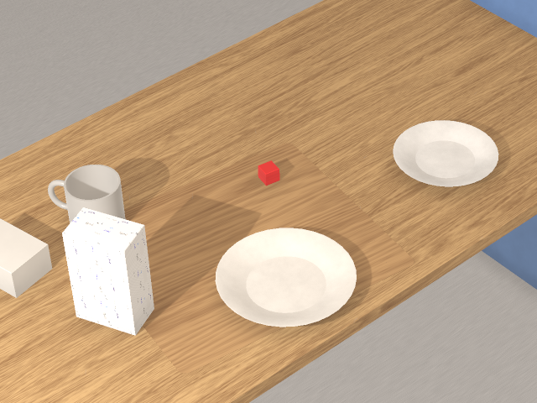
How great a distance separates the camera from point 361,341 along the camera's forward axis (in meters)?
2.84

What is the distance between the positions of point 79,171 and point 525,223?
107.5cm

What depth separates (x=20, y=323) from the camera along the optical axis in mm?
2062

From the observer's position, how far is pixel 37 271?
2.12m

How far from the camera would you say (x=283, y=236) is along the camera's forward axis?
216.5 centimetres

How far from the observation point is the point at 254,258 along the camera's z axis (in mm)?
2142

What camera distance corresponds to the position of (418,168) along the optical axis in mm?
2300

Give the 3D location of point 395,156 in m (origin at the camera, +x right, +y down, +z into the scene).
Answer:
(0.213, -0.075, 2.305)

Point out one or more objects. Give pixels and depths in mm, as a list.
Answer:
- plate (445, 153): 2330 mm
- block (268, 173): 2269 mm

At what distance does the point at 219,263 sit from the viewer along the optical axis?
211.5 centimetres

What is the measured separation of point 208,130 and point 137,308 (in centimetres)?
48.6

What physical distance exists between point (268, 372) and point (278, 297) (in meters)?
0.15

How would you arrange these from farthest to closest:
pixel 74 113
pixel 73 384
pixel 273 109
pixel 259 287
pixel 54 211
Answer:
pixel 74 113 → pixel 273 109 → pixel 54 211 → pixel 259 287 → pixel 73 384

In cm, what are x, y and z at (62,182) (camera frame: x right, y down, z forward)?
(-32.9, -3.0, 219.1)

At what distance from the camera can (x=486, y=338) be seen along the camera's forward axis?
2835 mm

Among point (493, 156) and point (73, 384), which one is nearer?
point (73, 384)

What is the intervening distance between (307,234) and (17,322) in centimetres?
46.8

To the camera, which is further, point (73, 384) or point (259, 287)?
point (259, 287)
